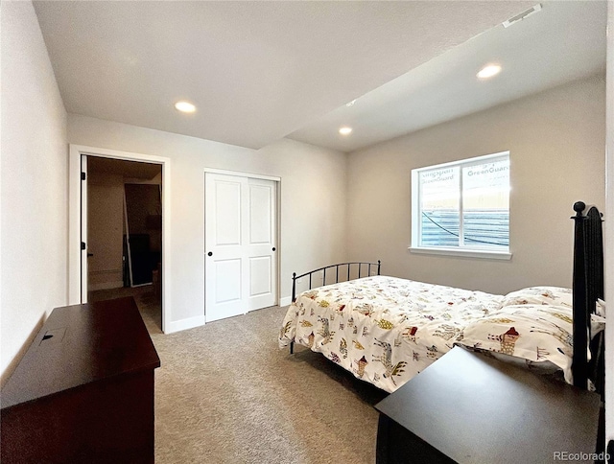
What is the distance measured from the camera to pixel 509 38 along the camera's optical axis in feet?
6.31

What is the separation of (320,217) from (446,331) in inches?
126

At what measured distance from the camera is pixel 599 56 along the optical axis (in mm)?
2131

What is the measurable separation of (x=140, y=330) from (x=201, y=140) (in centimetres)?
263

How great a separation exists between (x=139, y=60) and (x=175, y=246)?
2.01 metres

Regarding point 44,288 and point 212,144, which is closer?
point 44,288

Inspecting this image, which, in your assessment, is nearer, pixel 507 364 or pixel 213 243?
pixel 507 364

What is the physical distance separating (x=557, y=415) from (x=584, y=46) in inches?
103

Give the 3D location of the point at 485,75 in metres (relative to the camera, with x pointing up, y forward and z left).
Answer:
(1.38, 2.39, -1.58)

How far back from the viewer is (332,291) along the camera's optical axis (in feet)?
8.25

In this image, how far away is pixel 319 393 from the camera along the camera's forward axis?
2.06 metres

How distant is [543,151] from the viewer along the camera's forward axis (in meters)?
2.73

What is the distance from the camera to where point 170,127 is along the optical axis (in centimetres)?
298

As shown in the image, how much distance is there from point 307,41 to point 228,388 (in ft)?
8.10

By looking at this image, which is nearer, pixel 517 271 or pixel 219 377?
pixel 219 377

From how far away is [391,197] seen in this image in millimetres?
4145

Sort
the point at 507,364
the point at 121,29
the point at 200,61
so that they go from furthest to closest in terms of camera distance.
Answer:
the point at 200,61 → the point at 121,29 → the point at 507,364

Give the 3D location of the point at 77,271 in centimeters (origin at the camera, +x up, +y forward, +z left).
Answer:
(-39, 266, 225)

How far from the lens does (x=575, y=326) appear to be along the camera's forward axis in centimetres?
108

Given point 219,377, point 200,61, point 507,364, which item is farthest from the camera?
point 219,377

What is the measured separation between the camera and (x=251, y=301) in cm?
399

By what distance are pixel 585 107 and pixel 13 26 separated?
156 inches

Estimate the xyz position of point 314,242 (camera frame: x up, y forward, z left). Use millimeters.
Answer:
(-169, 4551, -121)
